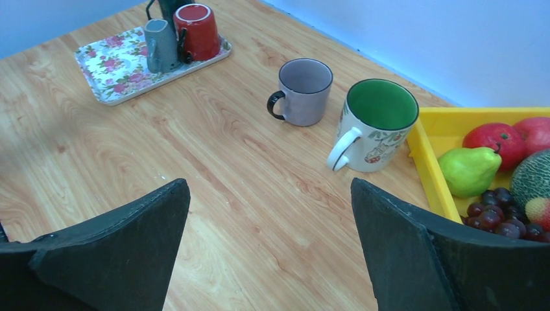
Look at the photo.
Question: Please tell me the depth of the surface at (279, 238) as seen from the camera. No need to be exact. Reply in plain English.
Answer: Close to 39 centimetres.

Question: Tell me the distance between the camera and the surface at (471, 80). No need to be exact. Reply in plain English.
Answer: Roughly 52 centimetres from the viewpoint.

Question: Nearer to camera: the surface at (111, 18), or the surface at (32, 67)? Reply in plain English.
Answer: the surface at (32, 67)

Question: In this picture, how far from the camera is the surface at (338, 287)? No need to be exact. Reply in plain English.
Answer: It's roughly 36 centimetres from the lens.

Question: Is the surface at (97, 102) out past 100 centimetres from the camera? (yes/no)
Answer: no

